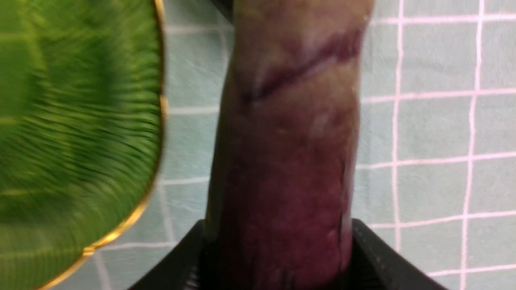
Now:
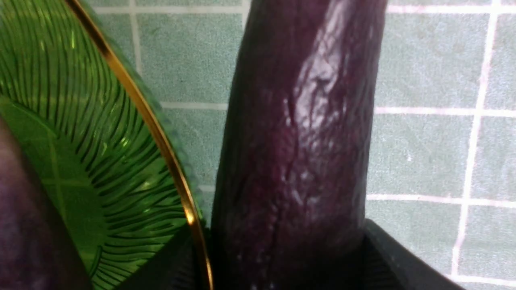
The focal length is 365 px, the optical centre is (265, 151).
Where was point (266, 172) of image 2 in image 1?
moved
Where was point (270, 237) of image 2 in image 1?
moved
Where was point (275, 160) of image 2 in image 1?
moved
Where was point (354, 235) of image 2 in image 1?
on the gripper
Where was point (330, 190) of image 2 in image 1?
moved
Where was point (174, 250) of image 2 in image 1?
on the gripper
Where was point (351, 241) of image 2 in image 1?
on the gripper
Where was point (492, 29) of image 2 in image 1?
out of view
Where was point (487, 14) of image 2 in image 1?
out of view
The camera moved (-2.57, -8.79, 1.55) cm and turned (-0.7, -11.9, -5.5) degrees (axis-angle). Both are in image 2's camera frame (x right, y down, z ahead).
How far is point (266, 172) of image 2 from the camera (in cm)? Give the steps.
Match in image 1: it moved, so can't triangulate
Depth by eye ≈ 8.7 cm
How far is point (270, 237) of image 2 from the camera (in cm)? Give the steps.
Match in image 1: it moved, so can't triangulate
Depth by eye ≈ 8.9 cm
